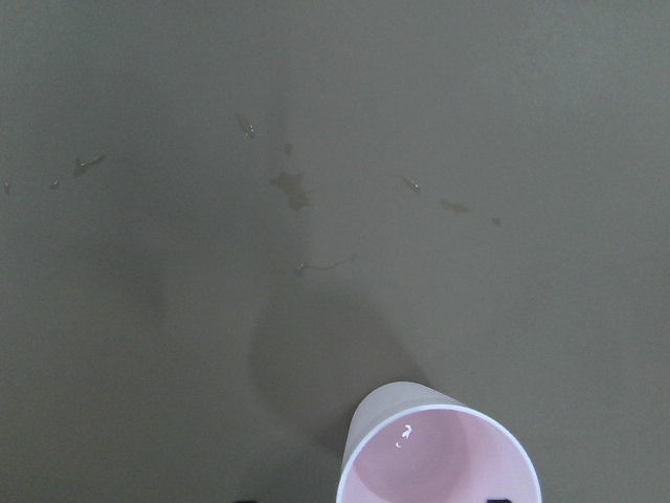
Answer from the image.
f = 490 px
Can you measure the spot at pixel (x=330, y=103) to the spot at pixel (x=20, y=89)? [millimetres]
166

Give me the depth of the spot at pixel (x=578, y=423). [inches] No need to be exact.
10

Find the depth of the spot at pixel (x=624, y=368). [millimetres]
266

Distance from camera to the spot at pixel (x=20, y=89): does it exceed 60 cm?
No.

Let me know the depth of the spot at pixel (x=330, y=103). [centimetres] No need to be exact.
26

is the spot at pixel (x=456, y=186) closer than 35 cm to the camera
Yes.

